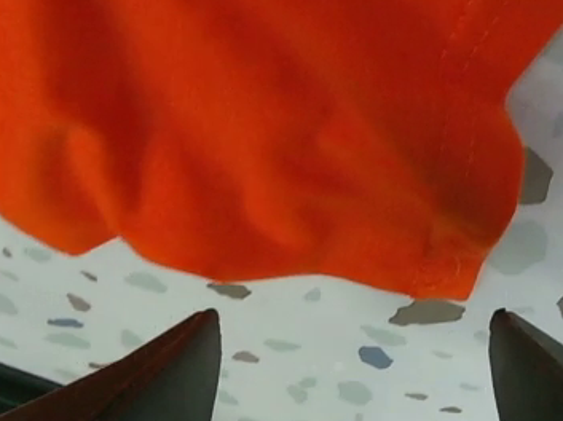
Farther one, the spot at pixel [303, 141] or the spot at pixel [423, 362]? the spot at pixel [423, 362]
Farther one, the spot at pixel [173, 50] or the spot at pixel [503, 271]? the spot at pixel [503, 271]
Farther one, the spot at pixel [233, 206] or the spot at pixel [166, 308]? the spot at pixel [166, 308]
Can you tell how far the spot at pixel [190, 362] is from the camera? roughly 120 mm
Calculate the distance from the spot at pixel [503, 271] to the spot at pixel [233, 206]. roughly 81 mm
